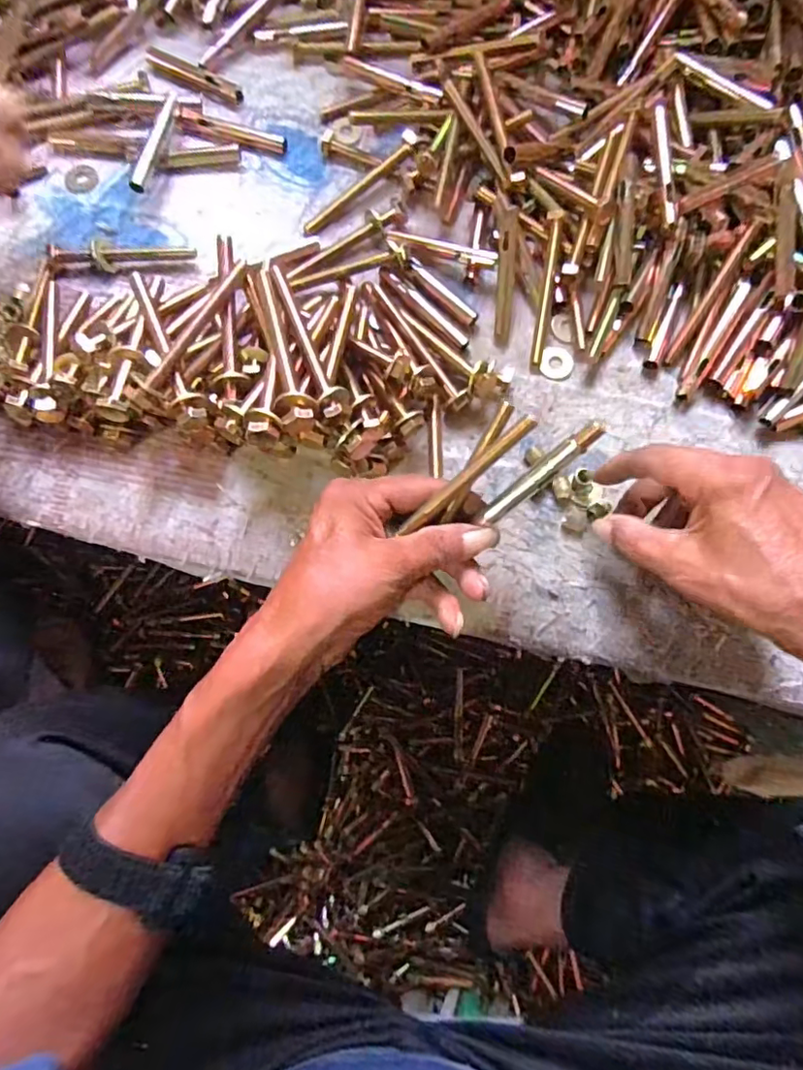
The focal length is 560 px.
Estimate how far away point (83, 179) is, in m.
0.424
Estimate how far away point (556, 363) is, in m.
0.399
